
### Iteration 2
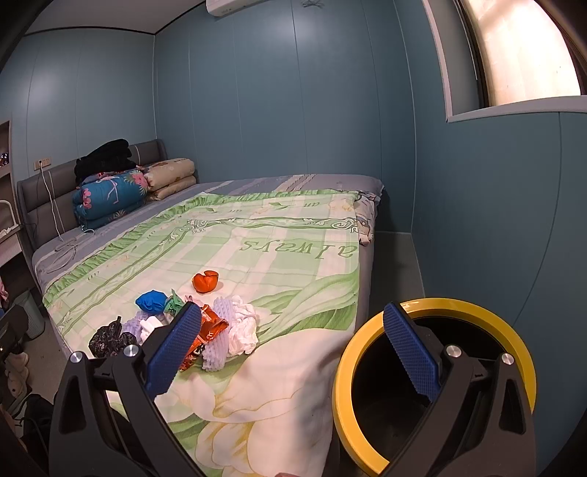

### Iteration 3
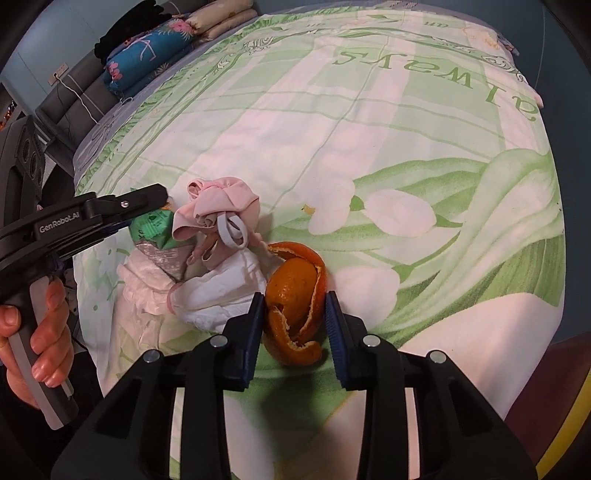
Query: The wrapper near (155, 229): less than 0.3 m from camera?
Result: Yes
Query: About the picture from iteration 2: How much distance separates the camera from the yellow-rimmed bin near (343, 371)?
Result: Roughly 0.21 m
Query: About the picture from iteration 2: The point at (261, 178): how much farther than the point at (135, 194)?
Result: Roughly 0.50 m
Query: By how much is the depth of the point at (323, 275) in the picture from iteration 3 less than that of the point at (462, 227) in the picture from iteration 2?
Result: 0.48 m
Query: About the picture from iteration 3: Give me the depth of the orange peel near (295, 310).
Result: Roughly 0.11 m
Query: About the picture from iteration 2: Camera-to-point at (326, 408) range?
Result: Roughly 0.24 m
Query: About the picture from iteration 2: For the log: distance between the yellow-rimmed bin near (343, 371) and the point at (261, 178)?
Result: Roughly 1.88 m
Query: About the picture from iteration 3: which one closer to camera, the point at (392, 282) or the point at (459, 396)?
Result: The point at (459, 396)
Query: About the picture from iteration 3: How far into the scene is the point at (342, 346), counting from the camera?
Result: Roughly 0.08 m
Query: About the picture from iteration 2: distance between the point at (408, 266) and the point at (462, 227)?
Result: Roughly 0.73 m
